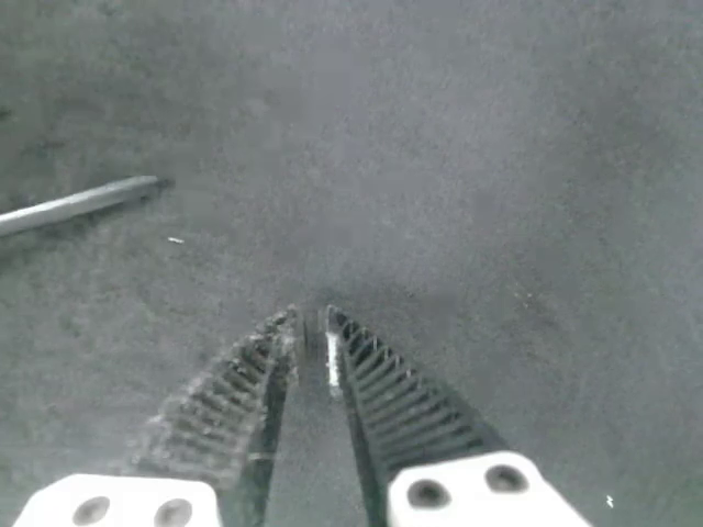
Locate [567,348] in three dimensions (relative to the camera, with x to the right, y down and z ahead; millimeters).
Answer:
(67, 28, 150)

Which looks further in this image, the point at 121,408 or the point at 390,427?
the point at 121,408

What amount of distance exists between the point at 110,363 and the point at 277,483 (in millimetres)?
57

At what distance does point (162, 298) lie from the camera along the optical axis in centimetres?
13.2

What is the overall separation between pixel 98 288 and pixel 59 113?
4.4cm

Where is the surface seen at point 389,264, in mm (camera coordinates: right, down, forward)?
(12, 2, 139)

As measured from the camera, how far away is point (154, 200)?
0.128 meters

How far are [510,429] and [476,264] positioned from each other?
2.09 inches

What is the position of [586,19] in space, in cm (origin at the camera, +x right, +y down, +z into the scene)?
(6.6, -6.4, 13.6)

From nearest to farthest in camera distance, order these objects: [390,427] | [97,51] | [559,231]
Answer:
[390,427], [97,51], [559,231]

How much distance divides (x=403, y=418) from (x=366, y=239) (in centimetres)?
5.8

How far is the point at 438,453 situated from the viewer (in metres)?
0.083

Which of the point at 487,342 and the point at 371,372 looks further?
the point at 487,342

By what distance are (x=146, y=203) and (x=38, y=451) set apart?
72mm

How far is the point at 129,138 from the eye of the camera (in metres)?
0.125

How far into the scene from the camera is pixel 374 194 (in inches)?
5.33

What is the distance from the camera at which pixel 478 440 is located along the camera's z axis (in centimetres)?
8.6

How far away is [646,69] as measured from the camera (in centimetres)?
14.1

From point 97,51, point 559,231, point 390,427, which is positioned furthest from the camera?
point 559,231

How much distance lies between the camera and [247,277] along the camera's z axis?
13.4 cm

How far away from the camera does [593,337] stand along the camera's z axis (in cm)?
15.1

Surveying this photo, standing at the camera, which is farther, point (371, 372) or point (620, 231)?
point (620, 231)
